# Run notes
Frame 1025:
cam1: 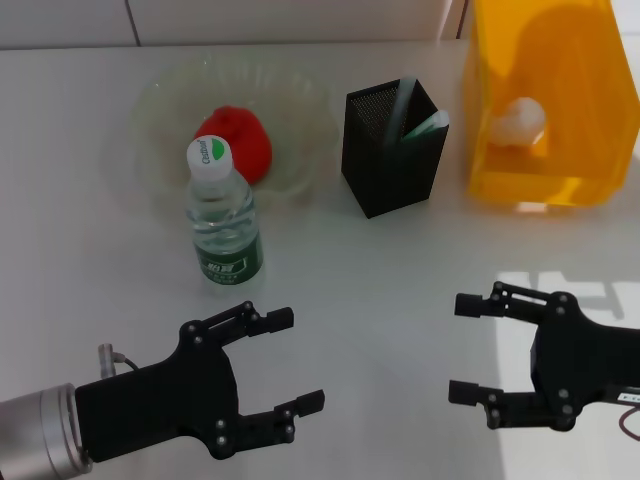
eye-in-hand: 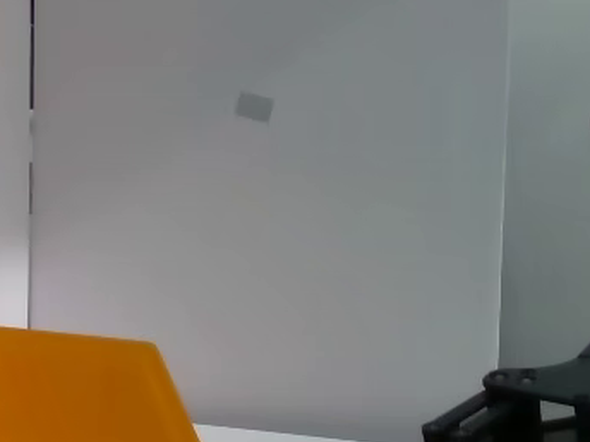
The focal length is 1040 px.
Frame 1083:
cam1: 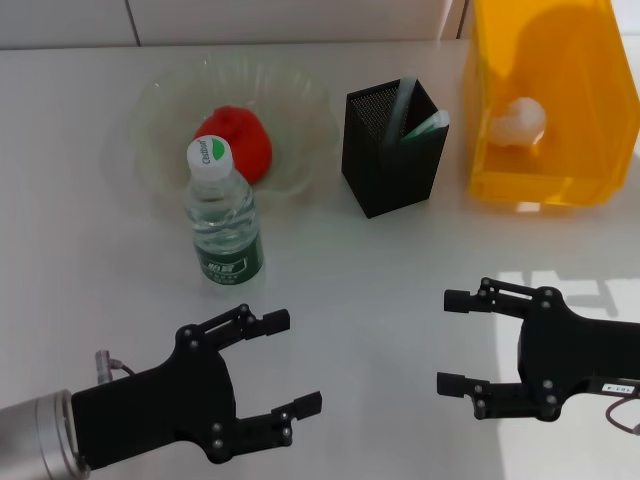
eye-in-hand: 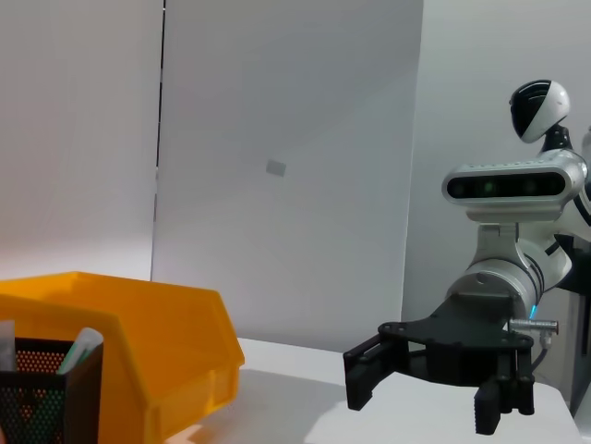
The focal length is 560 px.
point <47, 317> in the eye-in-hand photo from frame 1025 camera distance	35.3 inches
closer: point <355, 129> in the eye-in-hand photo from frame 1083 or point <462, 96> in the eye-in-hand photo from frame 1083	point <355, 129> in the eye-in-hand photo from frame 1083
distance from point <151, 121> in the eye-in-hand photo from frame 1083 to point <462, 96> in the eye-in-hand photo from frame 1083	80.9 inches
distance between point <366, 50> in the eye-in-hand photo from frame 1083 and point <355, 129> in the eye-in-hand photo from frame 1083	4.5 inches
